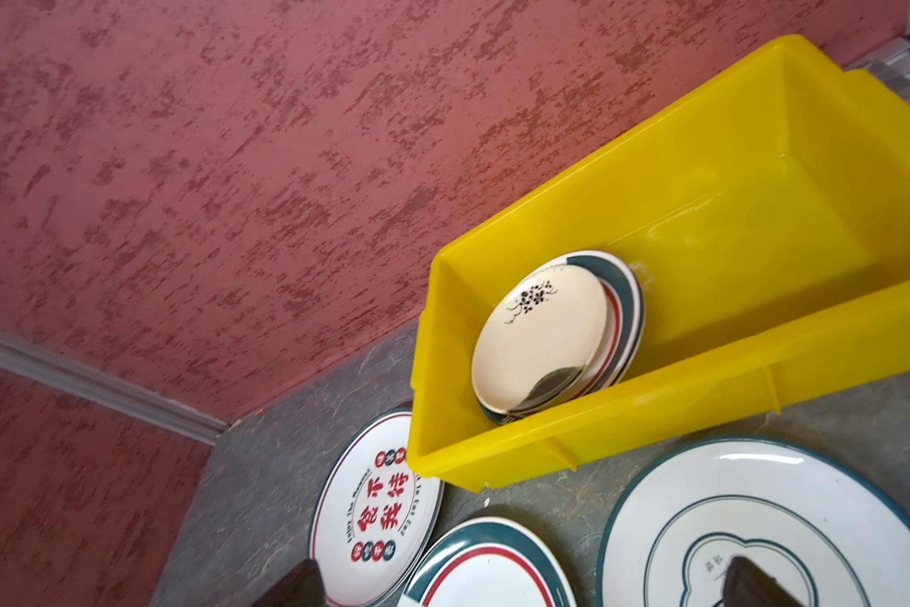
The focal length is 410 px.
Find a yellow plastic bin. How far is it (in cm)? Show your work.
Position in the image: (815, 248)
Edge pixels: (650, 119), (740, 417)
Size in pixels = sqrt((740 - 650)**2 + (417 - 119)**2) = 311 px
Physical size ~ 24.5 cm
Depth = focal length * physical size / size in pixels = 410 * 24.5 / 311 = 32.3 cm
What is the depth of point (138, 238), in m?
0.511
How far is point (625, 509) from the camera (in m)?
0.289
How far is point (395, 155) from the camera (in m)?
0.450
